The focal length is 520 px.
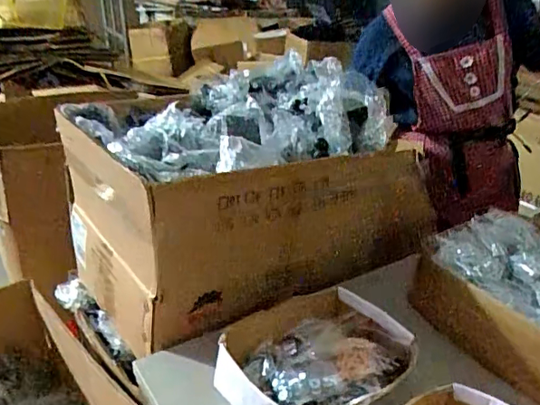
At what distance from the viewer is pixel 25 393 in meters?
1.006

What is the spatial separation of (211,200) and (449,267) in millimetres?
361

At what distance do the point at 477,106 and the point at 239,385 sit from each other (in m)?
0.941

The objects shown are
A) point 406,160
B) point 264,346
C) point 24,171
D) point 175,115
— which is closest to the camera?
point 264,346

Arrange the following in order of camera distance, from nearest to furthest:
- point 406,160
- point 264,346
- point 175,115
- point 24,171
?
point 264,346 < point 175,115 < point 24,171 < point 406,160

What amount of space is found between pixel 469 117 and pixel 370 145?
1.807ft

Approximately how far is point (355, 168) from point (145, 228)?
33.8 cm

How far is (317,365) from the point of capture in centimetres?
68.1

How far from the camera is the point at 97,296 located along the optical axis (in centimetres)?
101.9

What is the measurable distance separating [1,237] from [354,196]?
913 mm

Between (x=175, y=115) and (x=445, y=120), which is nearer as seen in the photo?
(x=175, y=115)

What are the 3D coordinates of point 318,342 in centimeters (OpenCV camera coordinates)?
(6.8, 19.5, 71.3)

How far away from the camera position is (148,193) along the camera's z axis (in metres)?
0.711

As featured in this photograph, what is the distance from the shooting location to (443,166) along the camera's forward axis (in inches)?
54.06

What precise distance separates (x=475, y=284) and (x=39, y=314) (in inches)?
31.94

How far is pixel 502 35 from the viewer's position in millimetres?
1150

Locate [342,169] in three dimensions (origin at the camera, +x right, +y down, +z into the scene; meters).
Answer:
(0.117, -0.052, 0.822)

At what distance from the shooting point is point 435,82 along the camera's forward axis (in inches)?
48.36

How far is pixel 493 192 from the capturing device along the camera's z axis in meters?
1.518

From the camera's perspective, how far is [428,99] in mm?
1243

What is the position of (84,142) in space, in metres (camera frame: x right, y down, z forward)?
(-0.302, -0.098, 0.884)

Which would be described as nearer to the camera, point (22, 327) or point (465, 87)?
point (22, 327)

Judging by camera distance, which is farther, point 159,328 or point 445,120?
point 445,120
